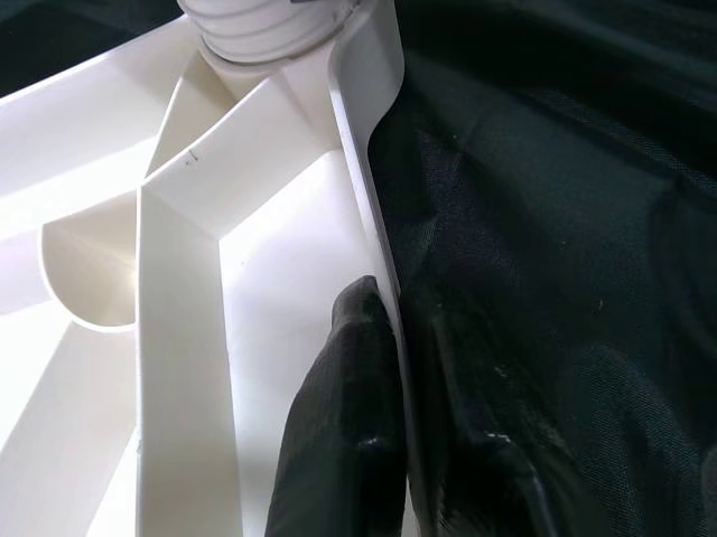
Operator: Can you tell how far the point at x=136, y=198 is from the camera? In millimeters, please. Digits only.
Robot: 135
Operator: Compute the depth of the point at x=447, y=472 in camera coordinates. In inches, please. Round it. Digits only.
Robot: 2
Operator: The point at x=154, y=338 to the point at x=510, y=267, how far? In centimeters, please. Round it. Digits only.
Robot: 9
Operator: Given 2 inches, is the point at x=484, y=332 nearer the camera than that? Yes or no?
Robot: No.
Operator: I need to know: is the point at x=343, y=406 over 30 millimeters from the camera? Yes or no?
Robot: Yes.
